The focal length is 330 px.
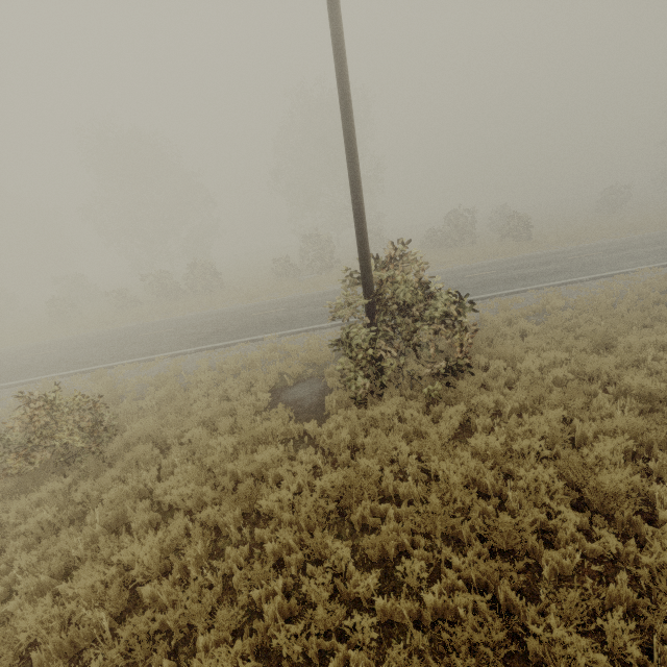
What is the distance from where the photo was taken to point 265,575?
460 cm

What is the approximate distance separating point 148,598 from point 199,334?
1240 centimetres

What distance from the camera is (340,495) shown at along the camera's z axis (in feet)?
18.0

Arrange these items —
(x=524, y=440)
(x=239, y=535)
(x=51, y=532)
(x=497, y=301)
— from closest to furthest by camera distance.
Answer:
(x=239, y=535) < (x=524, y=440) < (x=51, y=532) < (x=497, y=301)

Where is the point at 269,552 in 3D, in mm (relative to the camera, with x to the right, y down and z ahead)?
(-938, 3209, 4879)

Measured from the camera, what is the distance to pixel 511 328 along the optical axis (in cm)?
1052

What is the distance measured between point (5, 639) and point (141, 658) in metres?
2.13

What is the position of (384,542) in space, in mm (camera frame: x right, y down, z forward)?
(708, 2927, 4672)

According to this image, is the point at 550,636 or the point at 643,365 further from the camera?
the point at 643,365

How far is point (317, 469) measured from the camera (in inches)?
262

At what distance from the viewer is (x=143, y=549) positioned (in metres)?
4.85

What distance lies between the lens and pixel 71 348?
1686 cm

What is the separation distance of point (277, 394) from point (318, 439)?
2.96 m

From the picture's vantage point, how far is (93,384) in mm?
11891

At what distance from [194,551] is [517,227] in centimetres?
2987

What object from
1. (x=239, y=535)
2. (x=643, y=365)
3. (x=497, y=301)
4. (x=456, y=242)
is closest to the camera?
(x=239, y=535)

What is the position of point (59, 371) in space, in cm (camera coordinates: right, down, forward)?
(-1148, 160, 1399)

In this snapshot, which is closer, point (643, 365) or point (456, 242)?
point (643, 365)

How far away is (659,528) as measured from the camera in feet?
14.9

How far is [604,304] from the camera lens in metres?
10.7

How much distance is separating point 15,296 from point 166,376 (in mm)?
32911

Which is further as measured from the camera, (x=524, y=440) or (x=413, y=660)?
(x=524, y=440)
